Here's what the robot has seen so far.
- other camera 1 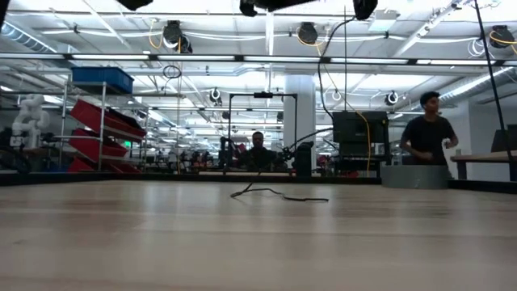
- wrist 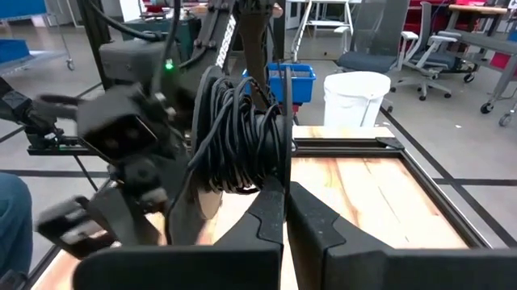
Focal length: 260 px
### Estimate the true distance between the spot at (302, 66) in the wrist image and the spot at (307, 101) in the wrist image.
33 cm

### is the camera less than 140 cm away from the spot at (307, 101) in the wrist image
nope

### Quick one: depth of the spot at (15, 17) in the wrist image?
316 cm

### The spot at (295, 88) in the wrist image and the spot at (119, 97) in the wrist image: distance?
191 cm

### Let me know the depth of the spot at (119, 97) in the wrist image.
20 cm

